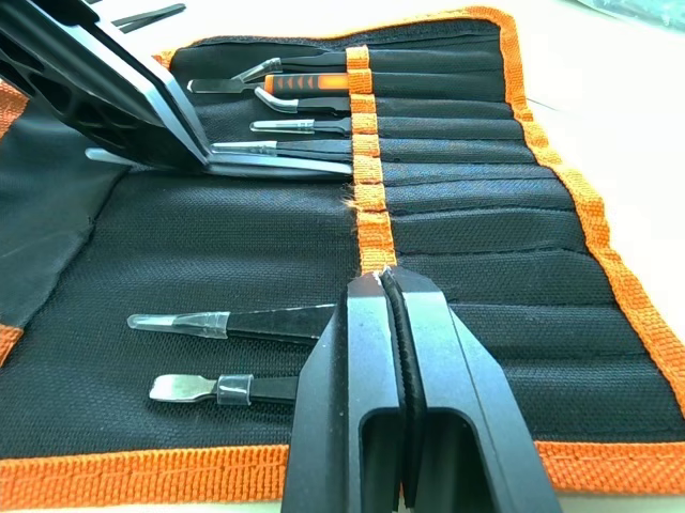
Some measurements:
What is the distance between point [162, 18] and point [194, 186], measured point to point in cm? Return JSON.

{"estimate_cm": 17.4}

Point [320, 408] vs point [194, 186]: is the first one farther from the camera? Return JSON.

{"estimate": false}

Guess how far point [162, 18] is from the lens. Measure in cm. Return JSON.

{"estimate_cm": 25.7}

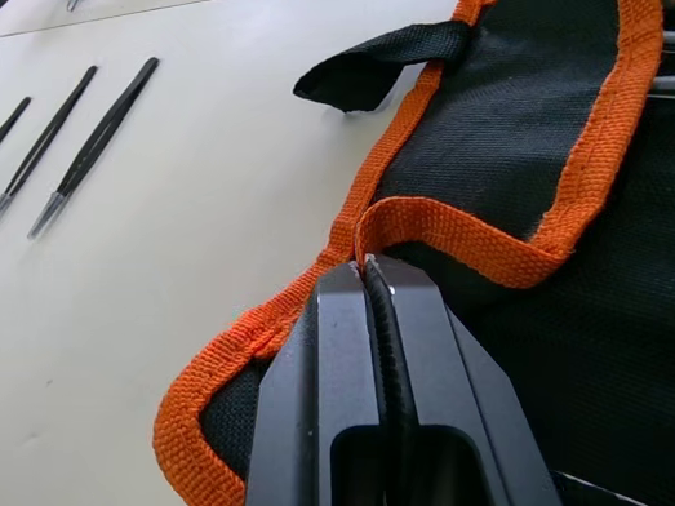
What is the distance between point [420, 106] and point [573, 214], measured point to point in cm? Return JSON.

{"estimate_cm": 6.5}

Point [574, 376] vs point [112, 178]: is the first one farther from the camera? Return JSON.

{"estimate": false}

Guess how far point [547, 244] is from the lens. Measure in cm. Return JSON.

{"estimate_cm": 9.7}

